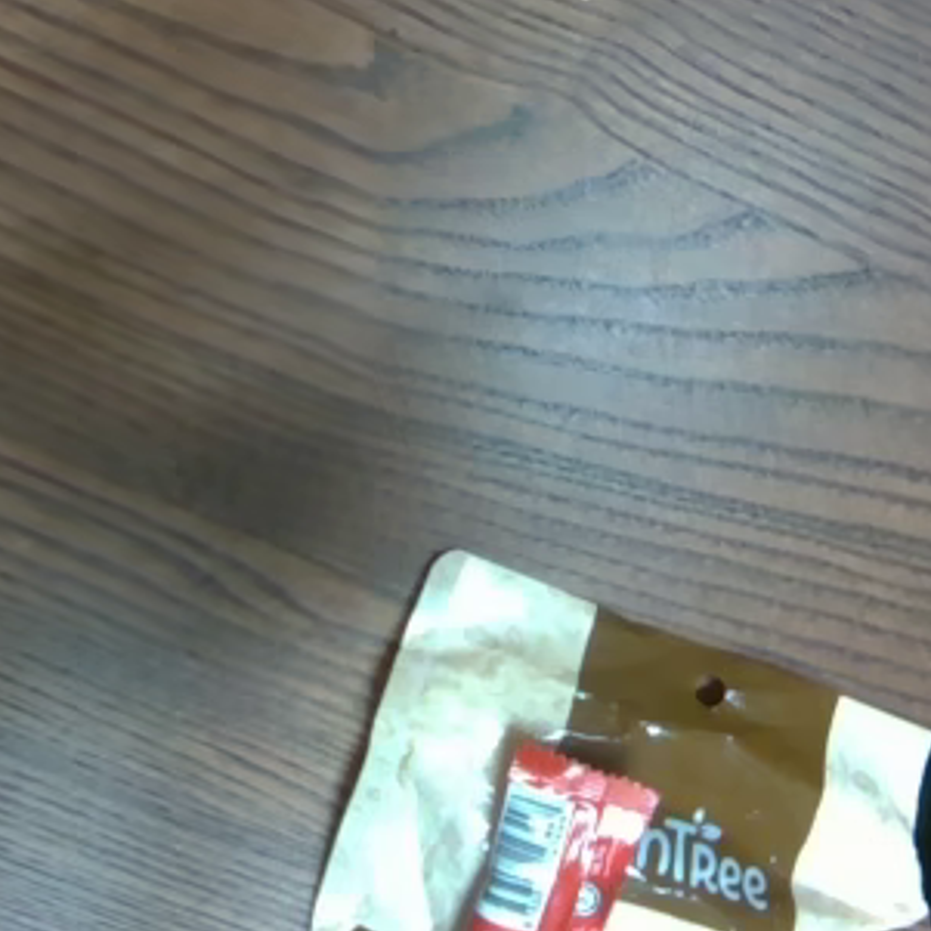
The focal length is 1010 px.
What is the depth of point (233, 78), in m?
0.235
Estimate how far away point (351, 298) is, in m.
0.244
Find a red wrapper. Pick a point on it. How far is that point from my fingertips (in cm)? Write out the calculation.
Where the fingertips would meet: at (368, 770), depth ≈ 9.5 cm
Red wrapper: at (576, 811), depth ≈ 23.0 cm
Forward = object depth - fingertip depth = 23.0 - 9.5 = 13.5 cm
Right of the fingertips ≈ 4.7 cm
Down from the fingertips ≈ 5.7 cm
Straight-line distance = √(forward² + right² + down²) = √(13.5² + 4.7² + 5.7²) = 15.4 cm
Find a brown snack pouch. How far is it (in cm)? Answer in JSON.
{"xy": [784, 768], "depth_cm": 25.6}
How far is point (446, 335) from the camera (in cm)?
24.6
